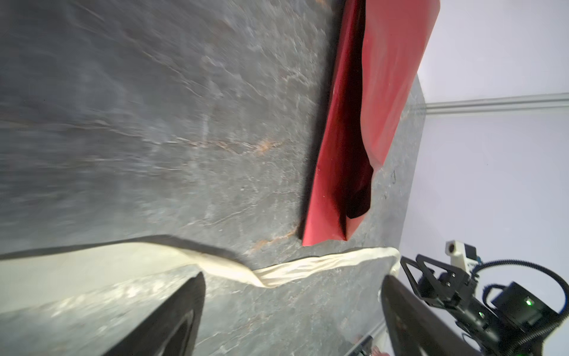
so is the cream ribbon seen at x=84, y=273 within 6 cm of the fingertips in a straight line or what? (Y/N)
Answer: N
Would the gripper be described as being to the right of the red paper seen at x=384, y=33? (Y/N)
Answer: N
Considering only the vertical axis of the image, is the cream ribbon seen at x=84, y=273 down or up from the red paper seen at x=384, y=33?
Answer: down
Is the red paper seen at x=384, y=33 a place that the cream ribbon seen at x=84, y=273 reaches by moving closer to the camera or farther from the camera?
Answer: farther
